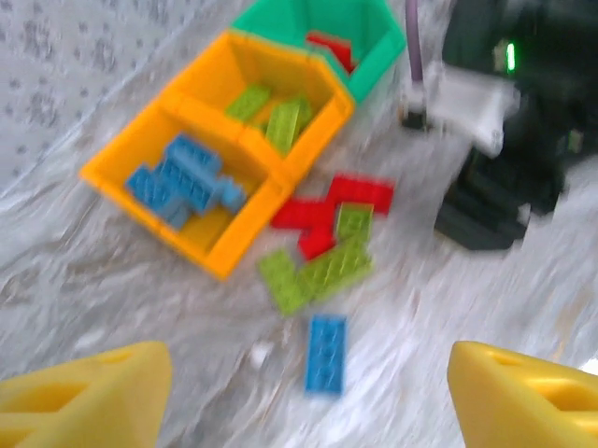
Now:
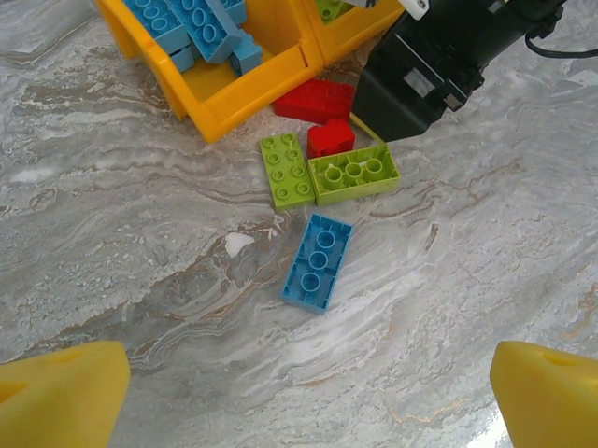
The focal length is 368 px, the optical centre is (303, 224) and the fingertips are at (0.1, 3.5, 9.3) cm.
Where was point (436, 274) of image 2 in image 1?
[429, 333]
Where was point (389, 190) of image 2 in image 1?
[370, 272]
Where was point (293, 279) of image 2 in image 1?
[311, 374]
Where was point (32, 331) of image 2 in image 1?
out of view
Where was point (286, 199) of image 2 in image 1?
[289, 304]
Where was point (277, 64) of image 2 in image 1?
[257, 202]
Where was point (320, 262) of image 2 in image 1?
[328, 355]
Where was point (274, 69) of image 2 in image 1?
[256, 207]
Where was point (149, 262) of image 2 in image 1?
[197, 387]
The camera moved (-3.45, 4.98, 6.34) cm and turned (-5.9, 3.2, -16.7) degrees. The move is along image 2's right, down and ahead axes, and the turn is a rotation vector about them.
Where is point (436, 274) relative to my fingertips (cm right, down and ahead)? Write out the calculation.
Match in image 1: (429, 333)
Lens distortion: small
Corrected for the turn = (429, 333) rotated by (5.9, -3.2, 16.7) degrees = (374, 319)
Shift in x = 374 - 436 = -62 px
Pixels from centre = 374 - 303 = 71 px
Depth = (focal length × move right - pixels from centre × move ahead) / shift = (368 × (-3.45) - 71 × 6.34) / (-62) = (-1269.6 - 450.14) / (-62) = -1719.74 / (-62) = 27.7 cm
Right of the camera = (x - centre x) × depth / focal length = (436 - 303) × 27.7 / 368 = 10.0 cm
Down from the camera = (y - centre y) × depth / focal length = (274 - 224) × 27.7 / 368 = 3.8 cm
From the fingertips = (right, down, depth) - fingertips = (10.0, 3.8, 27.7) - (0.1, 3.5, 9.3) = (9.9, 0.3, 18.4) cm
Would closing now pinch that exact spot? no
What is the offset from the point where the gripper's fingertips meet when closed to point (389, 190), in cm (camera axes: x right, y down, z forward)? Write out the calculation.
Match in image 1: (370, 272)
Lens distortion: small
Corrected for the turn = (370, 272) rotated by (5.9, -3.2, 16.7) degrees = (338, 248)
Shift in y = 248 - 190 = 58 px
Pixels from centre = 248 - 224 = 24 px
Depth = (focal length × move down - pixels from centre × move ahead) / shift = (368 × 4.98 - 24 × 6.34) / 58 = (1832.64 - 152.16) / 58 = 1680.48 / 58 = 29.0 cm
Right of the camera = (x - centre x) × depth / focal length = (389 - 303) × 29.0 / 368 = 6.8 cm
Down from the camera = (y - centre y) × depth / focal length = (190 - 224) × 29.0 / 368 = -2.7 cm
From the fingertips = (right, down, depth) - fingertips = (6.8, -2.7, 29.0) - (0.1, 3.5, 9.3) = (6.7, -6.2, 19.7) cm
Would closing now pinch that exact spot? no
